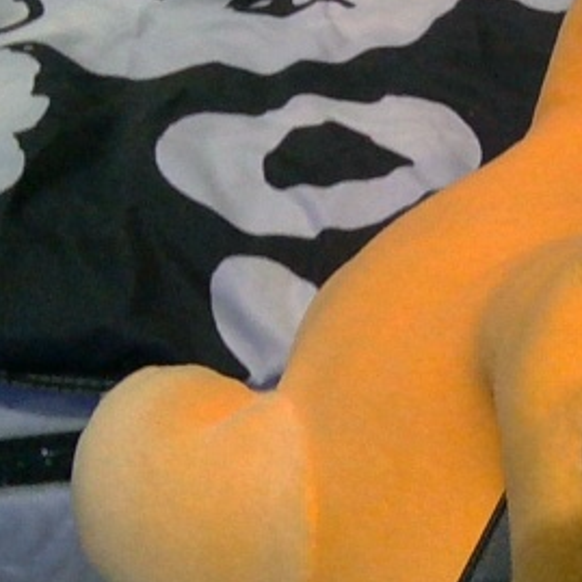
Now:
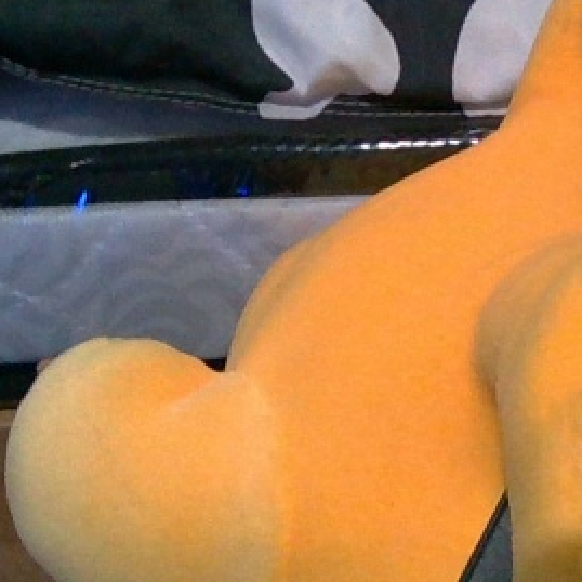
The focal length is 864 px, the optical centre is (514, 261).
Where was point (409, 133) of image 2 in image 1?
hidden
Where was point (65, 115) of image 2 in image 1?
[37, 403]
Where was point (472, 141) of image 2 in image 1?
hidden
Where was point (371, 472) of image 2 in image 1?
moved
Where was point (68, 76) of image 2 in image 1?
[37, 377]
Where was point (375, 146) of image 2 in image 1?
hidden
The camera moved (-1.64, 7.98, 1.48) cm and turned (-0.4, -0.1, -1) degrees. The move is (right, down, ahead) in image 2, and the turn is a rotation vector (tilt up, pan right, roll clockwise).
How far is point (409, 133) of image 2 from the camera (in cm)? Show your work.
Same point in image 1: hidden, so can't triangulate
Depth by eye ~ 24.3 cm
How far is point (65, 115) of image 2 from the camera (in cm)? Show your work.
Same point in image 1: (37, 403)
Lens distortion: small
Without the rotation = (37, 403) rotated by (0.4, 0.1, 1) degrees = (37, 388)
Shift in y = 388 - 115 = 273 px
Pixels from centre = 388 - 261 = 127 px
Depth = (focal length * move down - pixels from centre * move ahead) / shift = (864 * 7.98 - 127 * 1.48) / 273 = (6894.72 - 187.96) / 273 = 6706.76 / 273 = 24.6 cm
